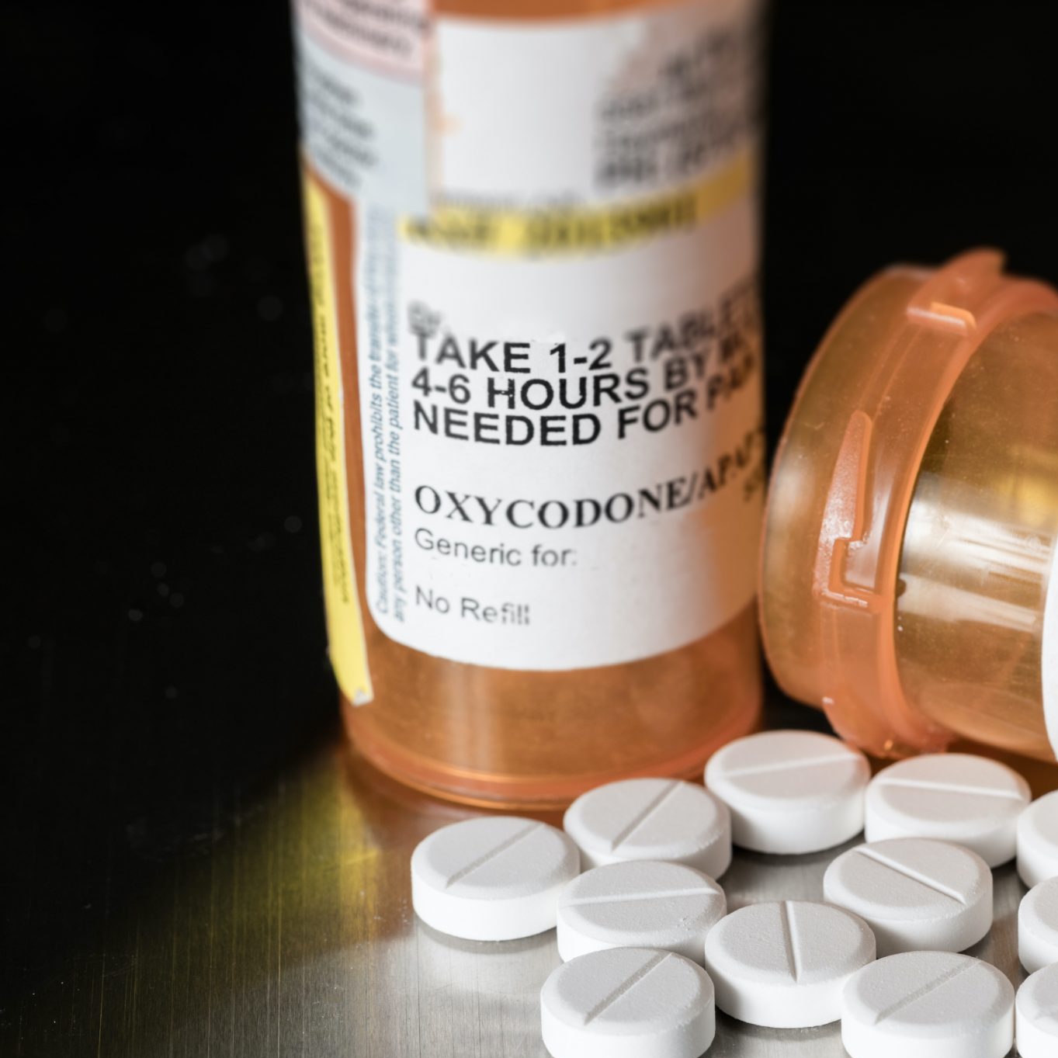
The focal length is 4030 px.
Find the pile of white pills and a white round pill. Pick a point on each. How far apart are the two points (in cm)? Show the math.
Pile of white pills: pixel (937, 921), depth ≈ 25.2 cm
White round pill: pixel (626, 1012), depth ≈ 24.3 cm
Offset across the image ≈ 1.9 cm
Depth offset = 25.2 - 24.3 = 0.9 cm
Total distance = √(offset across the image² + depth offset²) = √(1.9² + 0.9²) = 2.1 cm
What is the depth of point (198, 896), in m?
0.262
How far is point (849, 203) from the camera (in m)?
0.352
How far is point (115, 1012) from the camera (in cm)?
25.0
